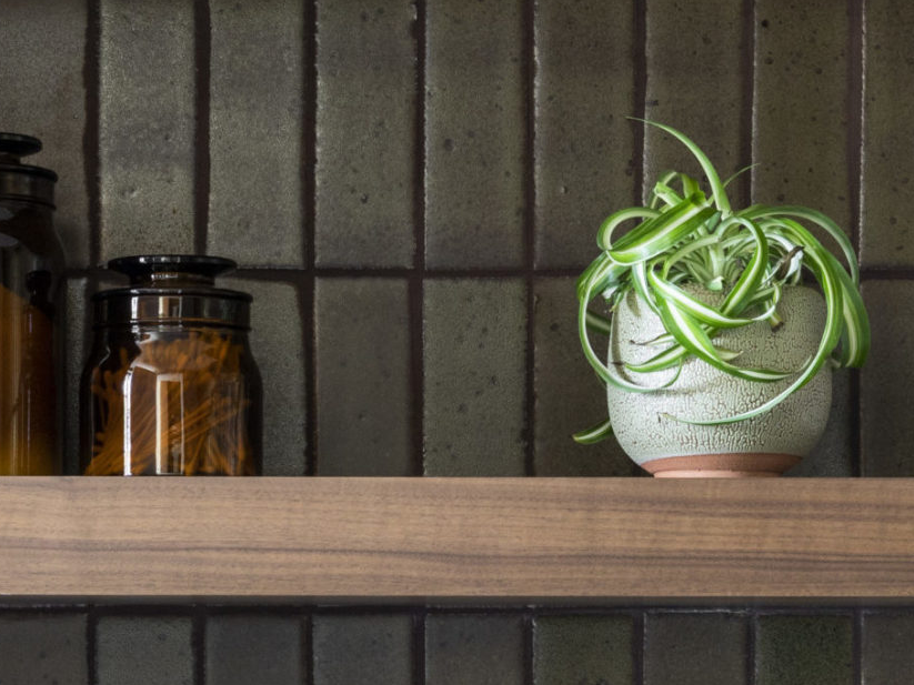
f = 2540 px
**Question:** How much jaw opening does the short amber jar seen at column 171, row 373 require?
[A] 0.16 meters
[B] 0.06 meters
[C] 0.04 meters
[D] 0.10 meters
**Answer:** D

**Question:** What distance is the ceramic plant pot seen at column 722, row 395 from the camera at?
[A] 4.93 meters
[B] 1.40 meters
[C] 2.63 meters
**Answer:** B

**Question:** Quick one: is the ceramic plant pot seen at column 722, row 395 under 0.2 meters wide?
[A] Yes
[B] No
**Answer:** A

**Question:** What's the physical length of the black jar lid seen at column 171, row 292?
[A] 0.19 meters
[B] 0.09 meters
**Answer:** B

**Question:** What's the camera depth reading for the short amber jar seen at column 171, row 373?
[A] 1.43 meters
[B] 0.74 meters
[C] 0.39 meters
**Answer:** A

